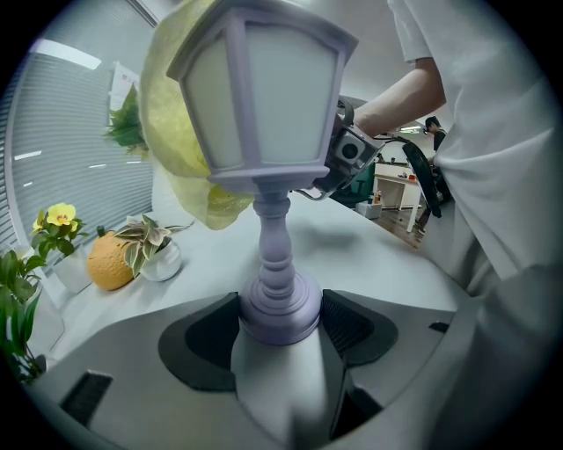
Q1. please estimate depth for the point at (203,321)
A1. 5 cm.

Q2. please estimate depth for the point at (366,125)
A2. 15 cm.

Q3. please estimate depth for the point at (309,228)
A3. 26 cm.

Q4. please estimate depth for the point at (336,263)
A4. 16 cm.

Q5. please estimate depth for the point at (370,222)
A5. 27 cm.

Q6. please estimate depth for the point at (339,115)
A6. 13 cm.

